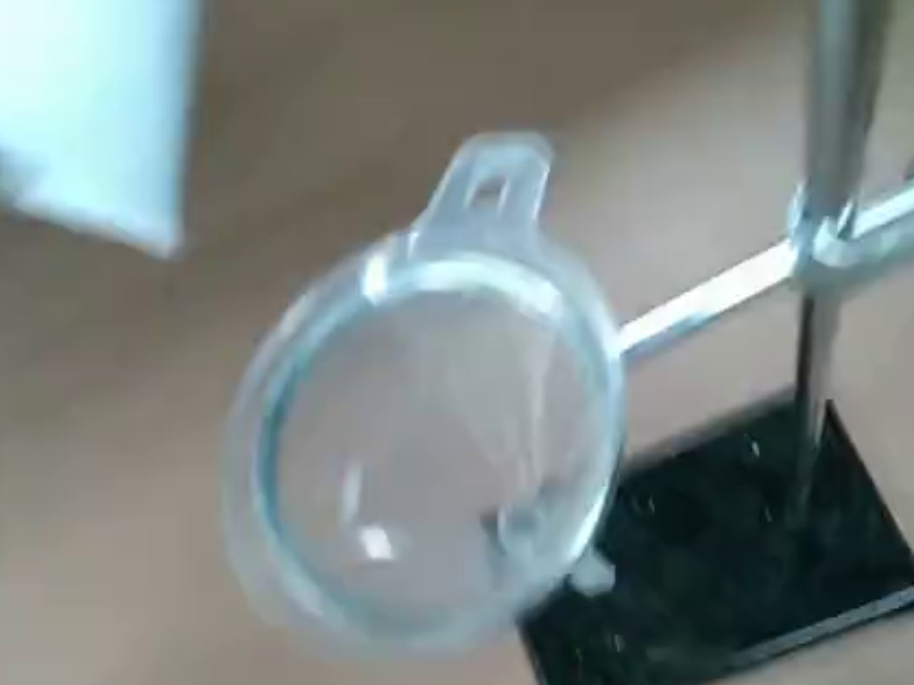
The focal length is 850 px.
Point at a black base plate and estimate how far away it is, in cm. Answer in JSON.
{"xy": [727, 587], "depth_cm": 44.5}
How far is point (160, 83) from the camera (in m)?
0.26
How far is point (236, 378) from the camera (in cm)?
59.0
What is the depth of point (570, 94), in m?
0.56
